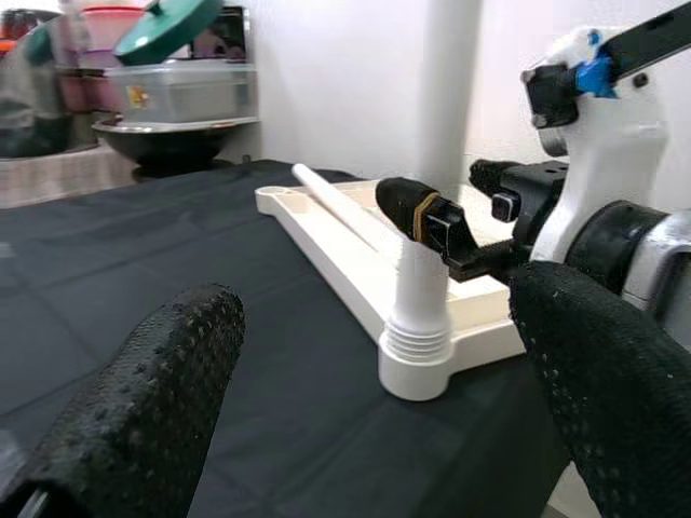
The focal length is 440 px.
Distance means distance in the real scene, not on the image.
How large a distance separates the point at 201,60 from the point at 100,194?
1.341ft

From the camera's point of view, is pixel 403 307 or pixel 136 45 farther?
pixel 136 45

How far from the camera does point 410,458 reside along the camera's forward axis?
27.2 centimetres

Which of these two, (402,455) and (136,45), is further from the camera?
(136,45)

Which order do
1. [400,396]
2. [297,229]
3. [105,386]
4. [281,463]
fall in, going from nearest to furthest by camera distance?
[105,386] < [281,463] < [400,396] < [297,229]

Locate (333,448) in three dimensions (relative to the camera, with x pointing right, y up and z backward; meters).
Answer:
(-0.013, -0.126, -0.278)

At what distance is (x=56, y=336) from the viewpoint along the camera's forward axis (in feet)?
1.236

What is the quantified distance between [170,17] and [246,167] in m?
0.356

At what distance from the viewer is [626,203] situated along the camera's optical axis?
18.1 cm

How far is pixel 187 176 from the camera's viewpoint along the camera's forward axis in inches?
35.14

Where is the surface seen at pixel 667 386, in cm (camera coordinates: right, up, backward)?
(4.3, -1.8, -5.9)

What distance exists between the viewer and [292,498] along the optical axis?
0.802 feet

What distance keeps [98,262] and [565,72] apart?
517mm

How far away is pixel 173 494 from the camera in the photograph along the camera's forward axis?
6.5 cm

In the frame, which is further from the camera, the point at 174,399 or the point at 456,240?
the point at 456,240

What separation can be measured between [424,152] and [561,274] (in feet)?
0.610

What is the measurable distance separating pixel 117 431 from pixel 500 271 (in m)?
0.222

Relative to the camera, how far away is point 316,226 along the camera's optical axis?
60.6cm

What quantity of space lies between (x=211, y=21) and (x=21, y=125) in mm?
530

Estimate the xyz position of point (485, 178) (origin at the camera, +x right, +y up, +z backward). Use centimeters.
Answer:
(8.4, 4.8, -27.8)

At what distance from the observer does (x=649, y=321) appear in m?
0.069

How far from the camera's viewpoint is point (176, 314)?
78 mm

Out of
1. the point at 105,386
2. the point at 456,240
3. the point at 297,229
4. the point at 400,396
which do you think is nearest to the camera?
the point at 105,386
